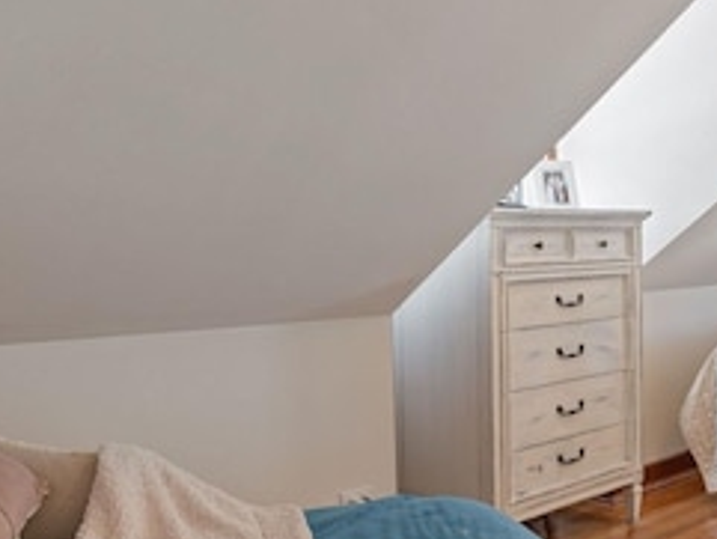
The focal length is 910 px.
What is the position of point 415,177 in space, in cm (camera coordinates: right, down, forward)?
(14, -22, 216)

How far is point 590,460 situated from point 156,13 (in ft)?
6.99

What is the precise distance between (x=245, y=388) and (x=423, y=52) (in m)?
1.14

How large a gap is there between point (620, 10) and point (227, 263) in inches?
41.7

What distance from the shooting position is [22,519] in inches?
63.1

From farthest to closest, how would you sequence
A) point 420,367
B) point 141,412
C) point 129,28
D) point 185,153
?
point 420,367, point 141,412, point 185,153, point 129,28

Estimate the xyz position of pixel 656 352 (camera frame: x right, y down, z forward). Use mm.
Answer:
(1290, 360, 3832)

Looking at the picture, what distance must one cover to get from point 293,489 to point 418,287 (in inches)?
27.0

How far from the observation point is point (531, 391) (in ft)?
8.99

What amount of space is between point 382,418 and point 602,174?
139 cm

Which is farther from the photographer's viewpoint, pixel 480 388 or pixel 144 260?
pixel 480 388

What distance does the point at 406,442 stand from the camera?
3.01 m

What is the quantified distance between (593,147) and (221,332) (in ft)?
5.78

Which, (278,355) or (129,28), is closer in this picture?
(129,28)

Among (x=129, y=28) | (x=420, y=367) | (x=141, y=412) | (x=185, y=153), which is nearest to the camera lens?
(x=129, y=28)

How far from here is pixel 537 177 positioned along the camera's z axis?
3391 millimetres

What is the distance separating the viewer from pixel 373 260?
2.44 meters

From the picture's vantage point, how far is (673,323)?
155 inches

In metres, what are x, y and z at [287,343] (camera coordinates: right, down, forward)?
(-0.19, 0.21, 2.60)

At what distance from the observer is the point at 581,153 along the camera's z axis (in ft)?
11.6

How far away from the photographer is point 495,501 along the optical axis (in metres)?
2.66

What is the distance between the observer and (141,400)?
2.32 metres
